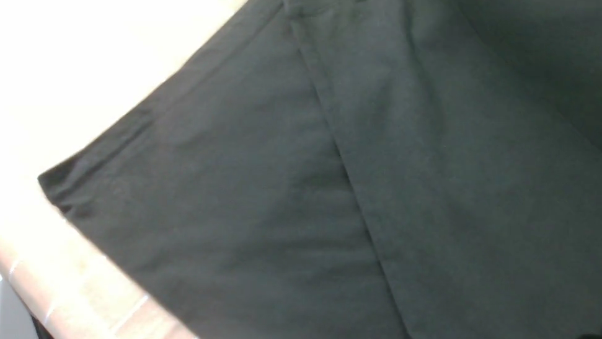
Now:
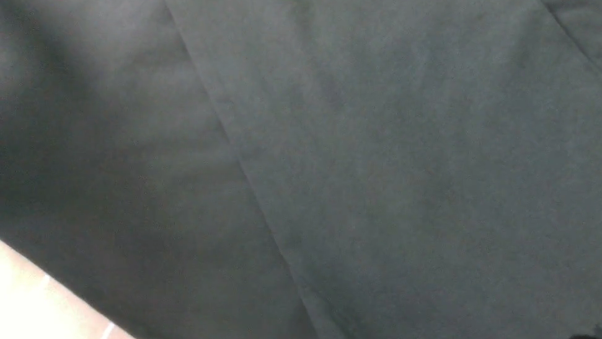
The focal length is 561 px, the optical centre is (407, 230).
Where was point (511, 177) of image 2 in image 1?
[600, 293]
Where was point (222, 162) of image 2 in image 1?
[363, 261]
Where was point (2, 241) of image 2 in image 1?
[159, 307]
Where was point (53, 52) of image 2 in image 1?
[235, 167]
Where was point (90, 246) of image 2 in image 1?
[240, 317]
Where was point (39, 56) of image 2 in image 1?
[223, 168]
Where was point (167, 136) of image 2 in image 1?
[320, 237]
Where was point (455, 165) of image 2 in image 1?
[555, 280]
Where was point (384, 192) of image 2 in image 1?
[496, 295]
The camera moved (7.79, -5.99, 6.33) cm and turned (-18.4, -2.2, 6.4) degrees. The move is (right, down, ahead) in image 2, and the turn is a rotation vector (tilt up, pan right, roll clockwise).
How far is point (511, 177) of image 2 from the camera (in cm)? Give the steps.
Match in image 1: (600, 293)
Lens distortion: small
Corrected for the turn = (600, 293) rotated by (18.4, 2.2, -6.4) degrees = (625, 86)
Shift in x = 625 - 511 = 114 px
Pixels from centre = 625 - 407 = 218 px
Depth = (focal length × move right - pixels from centre × move ahead) / shift = (561 × 7.79 - 218 × 6.33) / 114 = (4370.19 - 1379.94) / 114 = 2990.25 / 114 = 26.2 cm
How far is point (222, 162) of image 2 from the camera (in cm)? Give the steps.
Match in image 1: (363, 261)
Lens distortion: small
Corrected for the turn = (363, 261) rotated by (18.4, 2.2, -6.4) degrees = (377, 81)
Shift in x = 377 - 222 = 155 px
Pixels from centre = 377 - 407 = -30 px
Depth = (focal length × move right - pixels from centre × move ahead) / shift = (561 × 7.79 - (-30) × 6.33) / 155 = (4370.19 - (-189.9)) / 155 = 4560.09 / 155 = 29.4 cm
